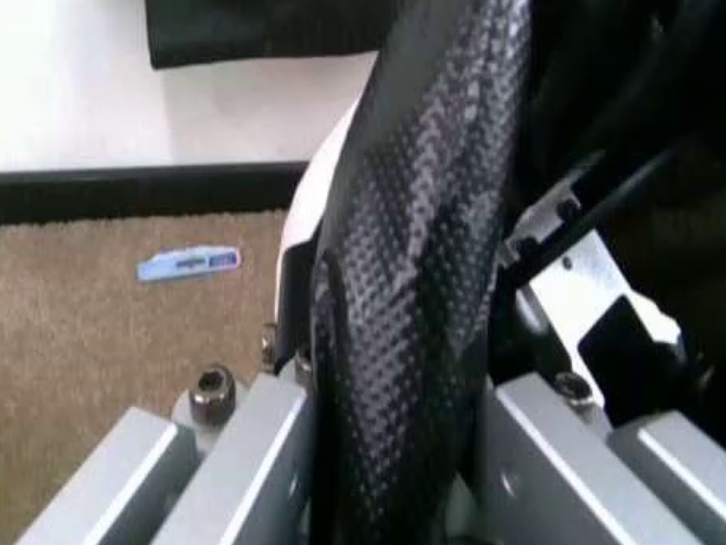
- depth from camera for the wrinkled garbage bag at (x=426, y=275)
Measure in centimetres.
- 7.9 cm
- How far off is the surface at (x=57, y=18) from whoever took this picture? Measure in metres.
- 0.397 m
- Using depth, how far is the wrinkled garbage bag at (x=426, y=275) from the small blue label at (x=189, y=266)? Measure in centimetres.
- 50.1 cm
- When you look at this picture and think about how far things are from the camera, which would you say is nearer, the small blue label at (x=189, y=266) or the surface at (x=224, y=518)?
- the surface at (x=224, y=518)
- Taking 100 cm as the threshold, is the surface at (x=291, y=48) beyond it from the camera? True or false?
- false
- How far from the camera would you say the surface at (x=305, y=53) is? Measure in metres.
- 0.402 m
